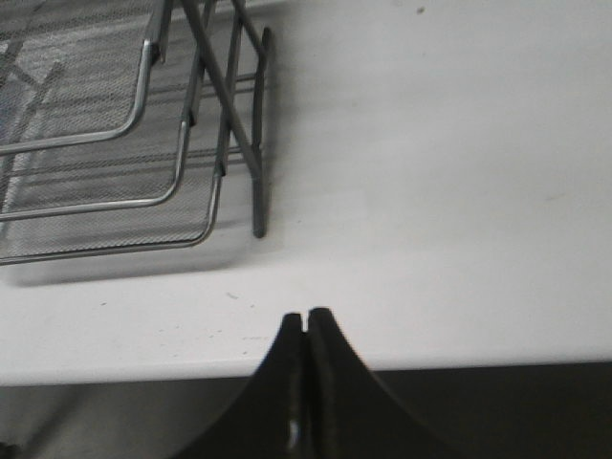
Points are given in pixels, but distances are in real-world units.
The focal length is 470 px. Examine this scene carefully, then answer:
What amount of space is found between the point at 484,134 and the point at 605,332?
0.188 meters

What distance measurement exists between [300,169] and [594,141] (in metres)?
0.251

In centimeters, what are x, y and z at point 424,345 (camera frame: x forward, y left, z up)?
(34.1, -8.7, -9.2)

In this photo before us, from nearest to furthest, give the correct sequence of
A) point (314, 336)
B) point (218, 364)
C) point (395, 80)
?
point (314, 336) < point (218, 364) < point (395, 80)

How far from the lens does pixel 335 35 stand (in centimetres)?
53.0

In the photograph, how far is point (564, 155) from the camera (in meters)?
0.395

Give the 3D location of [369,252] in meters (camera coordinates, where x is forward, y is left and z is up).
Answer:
(0.387, -0.055, -0.028)

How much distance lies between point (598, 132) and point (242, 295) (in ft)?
1.078

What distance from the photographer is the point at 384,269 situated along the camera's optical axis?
1.237 ft

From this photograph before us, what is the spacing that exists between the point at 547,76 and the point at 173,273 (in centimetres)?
38.6

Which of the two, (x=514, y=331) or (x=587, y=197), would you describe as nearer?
(x=514, y=331)

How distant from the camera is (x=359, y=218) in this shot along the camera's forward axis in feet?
1.329

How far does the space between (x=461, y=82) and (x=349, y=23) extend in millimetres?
155

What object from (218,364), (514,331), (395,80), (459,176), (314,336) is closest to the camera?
(314,336)

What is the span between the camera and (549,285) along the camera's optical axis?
1.129ft

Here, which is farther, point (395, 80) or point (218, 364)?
point (395, 80)

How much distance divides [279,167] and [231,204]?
58 mm

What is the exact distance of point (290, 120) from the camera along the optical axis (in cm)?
48.0

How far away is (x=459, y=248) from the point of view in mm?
372

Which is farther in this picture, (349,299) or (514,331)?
(349,299)

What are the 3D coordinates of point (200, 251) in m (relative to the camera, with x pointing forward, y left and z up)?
(0.422, 0.092, -0.029)

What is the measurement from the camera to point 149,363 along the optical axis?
0.378m

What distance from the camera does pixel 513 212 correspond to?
1.242ft
